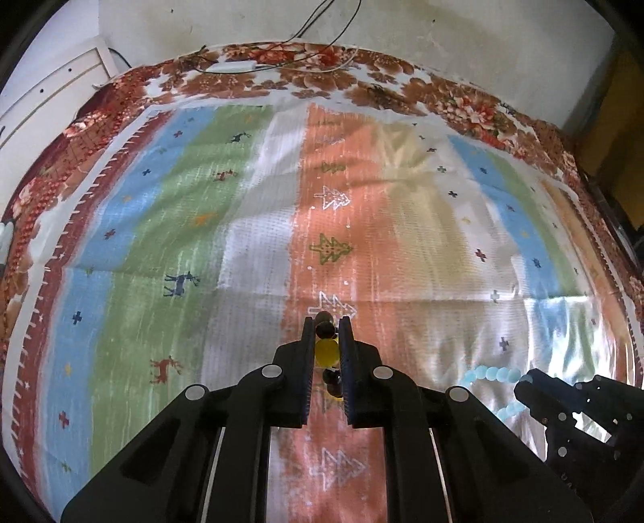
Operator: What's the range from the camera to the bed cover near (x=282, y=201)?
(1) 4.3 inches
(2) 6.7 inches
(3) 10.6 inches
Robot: 3
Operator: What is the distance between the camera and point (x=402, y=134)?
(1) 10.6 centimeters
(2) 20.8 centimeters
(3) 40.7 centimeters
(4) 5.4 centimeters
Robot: 3
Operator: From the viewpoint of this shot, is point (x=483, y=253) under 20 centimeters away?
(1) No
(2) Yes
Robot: 1
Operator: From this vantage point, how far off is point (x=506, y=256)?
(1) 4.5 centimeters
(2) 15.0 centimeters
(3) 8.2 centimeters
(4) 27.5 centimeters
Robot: 4
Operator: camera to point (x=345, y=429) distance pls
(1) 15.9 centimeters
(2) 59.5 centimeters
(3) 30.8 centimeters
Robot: 1
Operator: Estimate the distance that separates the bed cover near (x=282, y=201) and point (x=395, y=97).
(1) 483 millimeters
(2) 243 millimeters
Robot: 1
